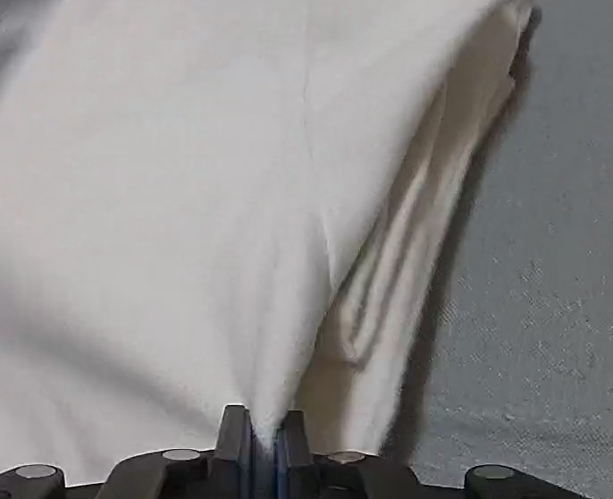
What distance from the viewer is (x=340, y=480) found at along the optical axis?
0.329ft

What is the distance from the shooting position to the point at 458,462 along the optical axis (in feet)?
0.68

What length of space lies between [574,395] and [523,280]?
45mm

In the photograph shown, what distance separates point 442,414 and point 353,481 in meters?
0.13

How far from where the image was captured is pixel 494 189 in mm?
246

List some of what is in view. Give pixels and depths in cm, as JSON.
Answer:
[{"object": "white garment", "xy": [201, 168], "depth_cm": 20.5}]

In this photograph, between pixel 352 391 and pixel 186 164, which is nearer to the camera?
pixel 352 391

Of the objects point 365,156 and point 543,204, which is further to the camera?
point 543,204

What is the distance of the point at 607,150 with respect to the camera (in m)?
0.24

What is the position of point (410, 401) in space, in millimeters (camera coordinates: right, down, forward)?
(36, 51, 222)

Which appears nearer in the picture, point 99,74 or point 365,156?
point 365,156

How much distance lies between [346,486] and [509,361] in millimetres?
133

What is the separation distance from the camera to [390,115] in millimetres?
182

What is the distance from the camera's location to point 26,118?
0.26 meters

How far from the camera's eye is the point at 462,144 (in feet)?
0.76

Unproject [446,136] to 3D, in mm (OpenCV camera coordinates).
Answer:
(45, -36, 210)

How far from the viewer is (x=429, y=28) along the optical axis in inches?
7.81

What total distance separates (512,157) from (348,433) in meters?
0.13
